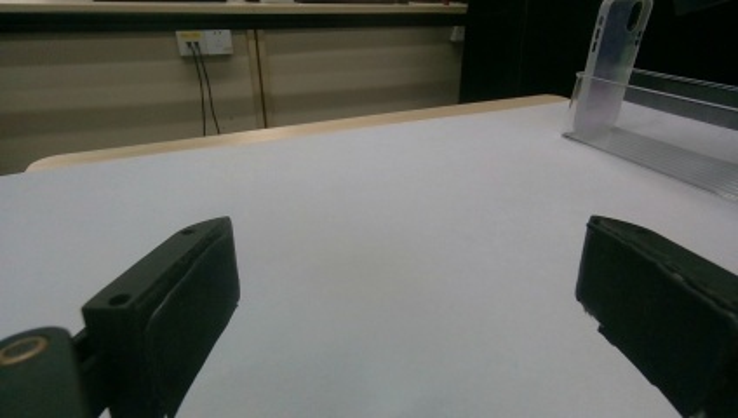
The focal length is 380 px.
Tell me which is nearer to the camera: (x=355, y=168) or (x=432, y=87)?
(x=355, y=168)

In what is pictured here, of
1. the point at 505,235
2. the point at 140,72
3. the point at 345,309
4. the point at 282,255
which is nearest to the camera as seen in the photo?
the point at 345,309

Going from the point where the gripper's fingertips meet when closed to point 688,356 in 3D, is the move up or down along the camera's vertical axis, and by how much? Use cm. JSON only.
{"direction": "down", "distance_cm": 1.8}

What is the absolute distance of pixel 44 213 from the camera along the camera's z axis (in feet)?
0.907

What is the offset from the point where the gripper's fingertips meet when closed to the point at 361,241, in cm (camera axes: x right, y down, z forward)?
(-1.5, 1.5, 15.0)

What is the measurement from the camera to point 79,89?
1157 millimetres

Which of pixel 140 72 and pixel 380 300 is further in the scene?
pixel 140 72

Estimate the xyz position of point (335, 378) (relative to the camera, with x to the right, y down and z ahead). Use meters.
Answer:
(-0.016, 0.078, 0.174)

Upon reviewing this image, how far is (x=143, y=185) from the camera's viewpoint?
31.5 cm

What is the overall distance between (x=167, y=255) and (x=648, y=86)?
0.518m

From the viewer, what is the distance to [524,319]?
0.679ft

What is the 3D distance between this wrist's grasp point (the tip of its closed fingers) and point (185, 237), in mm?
59

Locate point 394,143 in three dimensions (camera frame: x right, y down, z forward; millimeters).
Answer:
(27, -72, 411)

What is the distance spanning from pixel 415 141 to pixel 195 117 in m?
1.196

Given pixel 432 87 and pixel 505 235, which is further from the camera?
pixel 432 87

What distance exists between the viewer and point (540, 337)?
197 mm

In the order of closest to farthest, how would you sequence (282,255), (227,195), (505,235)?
(282,255) < (505,235) < (227,195)

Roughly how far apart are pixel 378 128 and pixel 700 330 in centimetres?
40.3

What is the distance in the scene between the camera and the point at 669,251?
0.075m

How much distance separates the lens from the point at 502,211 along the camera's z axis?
30.3cm

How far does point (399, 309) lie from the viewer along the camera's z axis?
21.1 centimetres

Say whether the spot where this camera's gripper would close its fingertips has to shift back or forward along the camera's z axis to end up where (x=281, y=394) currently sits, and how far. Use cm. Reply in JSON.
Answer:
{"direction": "forward", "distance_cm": 5.3}

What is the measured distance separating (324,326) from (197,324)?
13.2cm

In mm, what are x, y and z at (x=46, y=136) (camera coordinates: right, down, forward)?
(-1011, -228, 1171)

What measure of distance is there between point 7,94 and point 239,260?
1327 mm

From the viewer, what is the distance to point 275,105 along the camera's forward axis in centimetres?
152.1

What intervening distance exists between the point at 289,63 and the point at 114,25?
1.910 feet
